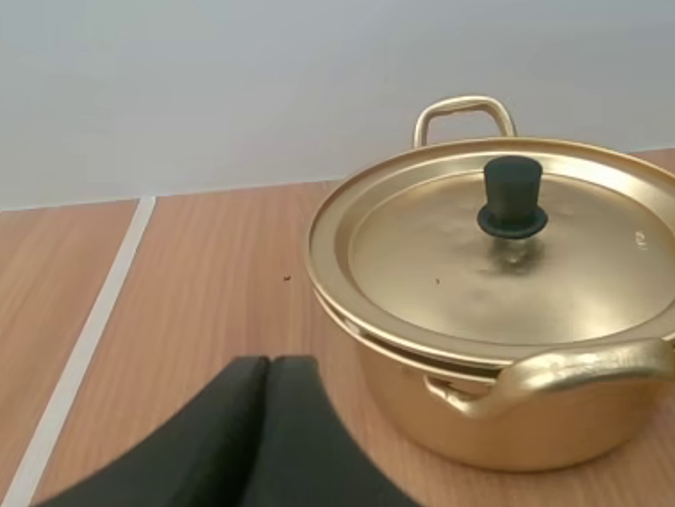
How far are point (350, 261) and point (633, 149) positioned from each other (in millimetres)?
297

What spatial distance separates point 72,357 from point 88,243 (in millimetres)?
120

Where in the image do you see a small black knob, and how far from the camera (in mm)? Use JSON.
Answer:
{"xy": [515, 193], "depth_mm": 266}

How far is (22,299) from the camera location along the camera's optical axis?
0.42 m

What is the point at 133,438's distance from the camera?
1.025 feet

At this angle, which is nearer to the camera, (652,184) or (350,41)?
(652,184)

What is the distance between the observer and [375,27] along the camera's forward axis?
1.442 ft

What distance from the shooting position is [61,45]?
0.45 meters

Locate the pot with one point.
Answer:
(533, 402)

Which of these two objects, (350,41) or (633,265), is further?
(350,41)

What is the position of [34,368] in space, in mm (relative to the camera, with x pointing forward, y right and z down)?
(361, -155, 59)

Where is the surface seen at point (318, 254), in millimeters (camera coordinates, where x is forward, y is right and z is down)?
(284, -7, 0)

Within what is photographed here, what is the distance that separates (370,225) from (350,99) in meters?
0.18

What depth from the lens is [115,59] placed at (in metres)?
0.45

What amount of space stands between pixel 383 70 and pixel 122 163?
19.6 cm

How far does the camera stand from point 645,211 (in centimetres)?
29.3

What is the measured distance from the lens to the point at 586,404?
0.24m

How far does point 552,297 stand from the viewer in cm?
24.6

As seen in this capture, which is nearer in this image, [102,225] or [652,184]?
[652,184]
